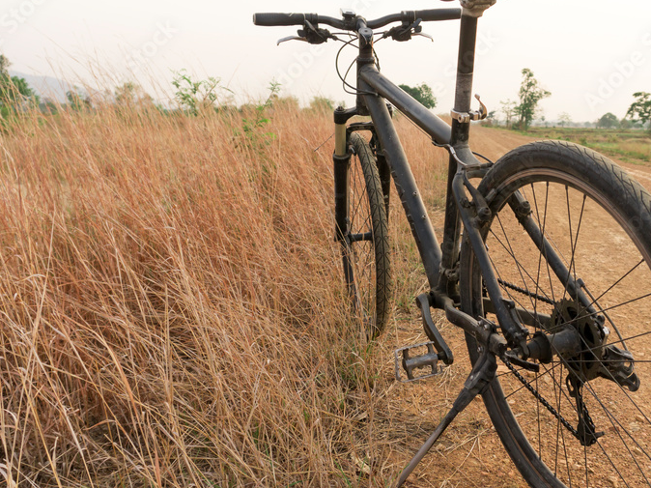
1. Sanity check: how long is the handlebar grip seen at (280, 18) really (centimeters)? Roughly is fine.
Approx. 11 centimeters
